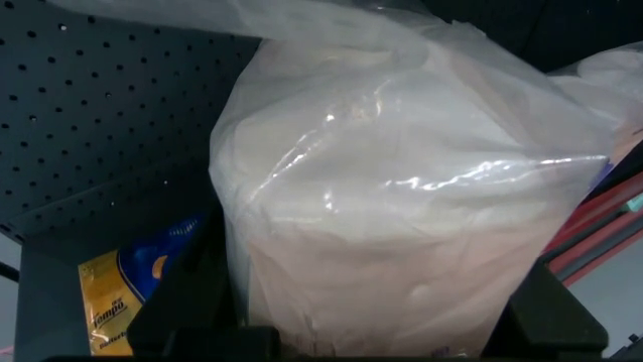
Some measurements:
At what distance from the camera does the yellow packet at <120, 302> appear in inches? 12 in
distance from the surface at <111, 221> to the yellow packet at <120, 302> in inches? 6 in
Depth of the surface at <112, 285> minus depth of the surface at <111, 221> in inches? -4 in
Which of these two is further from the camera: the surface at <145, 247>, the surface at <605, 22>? the surface at <605, 22>
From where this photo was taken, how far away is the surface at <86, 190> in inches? 16 in
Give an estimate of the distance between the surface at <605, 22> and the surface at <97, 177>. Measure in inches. 34 in
